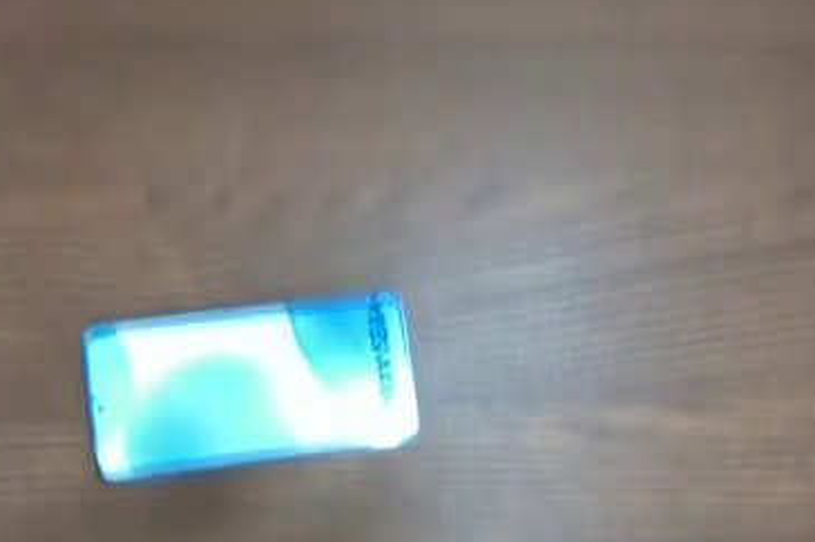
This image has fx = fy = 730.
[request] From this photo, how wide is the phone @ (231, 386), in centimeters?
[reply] 7.6 centimeters wide.
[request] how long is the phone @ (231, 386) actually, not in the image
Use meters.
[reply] Probably 0.155 meters.
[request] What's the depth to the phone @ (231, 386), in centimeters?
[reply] Roughly 35.7 centimeters from the viewpoint.
